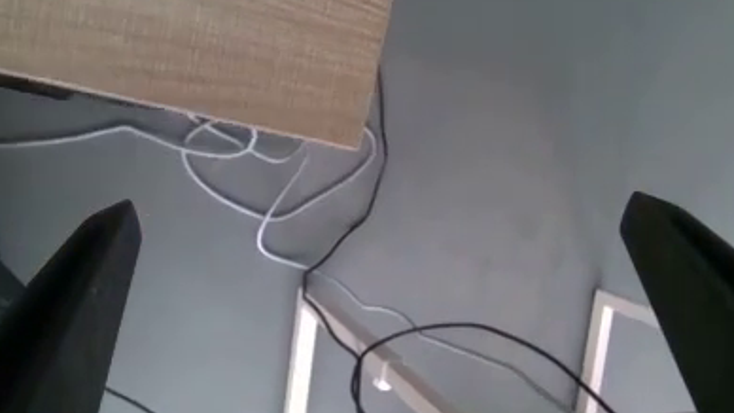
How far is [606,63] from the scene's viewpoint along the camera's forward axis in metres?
1.309

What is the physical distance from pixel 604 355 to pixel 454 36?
765 millimetres

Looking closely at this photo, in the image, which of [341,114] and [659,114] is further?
[659,114]

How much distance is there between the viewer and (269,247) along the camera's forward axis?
1.032 meters

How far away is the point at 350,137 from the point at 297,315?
0.767 meters

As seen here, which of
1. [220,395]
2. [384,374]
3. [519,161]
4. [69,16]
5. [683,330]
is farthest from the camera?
[519,161]

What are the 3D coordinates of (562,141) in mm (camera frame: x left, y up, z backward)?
(-392, 130, -1283)

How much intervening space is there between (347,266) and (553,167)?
48.4 centimetres

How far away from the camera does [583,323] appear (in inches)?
53.84

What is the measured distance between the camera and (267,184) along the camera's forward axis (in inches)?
40.26

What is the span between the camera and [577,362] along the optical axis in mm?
1373

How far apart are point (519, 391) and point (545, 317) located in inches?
6.49

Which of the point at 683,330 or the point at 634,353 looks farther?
the point at 634,353

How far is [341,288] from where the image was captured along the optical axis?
1.097 meters

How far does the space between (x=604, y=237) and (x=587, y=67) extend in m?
0.358

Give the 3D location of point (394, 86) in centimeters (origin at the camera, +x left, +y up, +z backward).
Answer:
(-4.7, 21.2, -111.7)

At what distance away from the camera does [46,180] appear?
868 mm

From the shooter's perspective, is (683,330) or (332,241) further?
(332,241)

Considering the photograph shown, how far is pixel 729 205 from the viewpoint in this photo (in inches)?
58.88

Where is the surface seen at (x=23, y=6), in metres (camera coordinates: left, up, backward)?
(0.147, 0.086, -0.262)

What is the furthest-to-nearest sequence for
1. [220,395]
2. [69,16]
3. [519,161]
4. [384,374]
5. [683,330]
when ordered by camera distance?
[519,161] > [220,395] > [384,374] > [69,16] > [683,330]

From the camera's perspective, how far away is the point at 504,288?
126.0cm

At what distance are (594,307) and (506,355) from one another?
247 millimetres
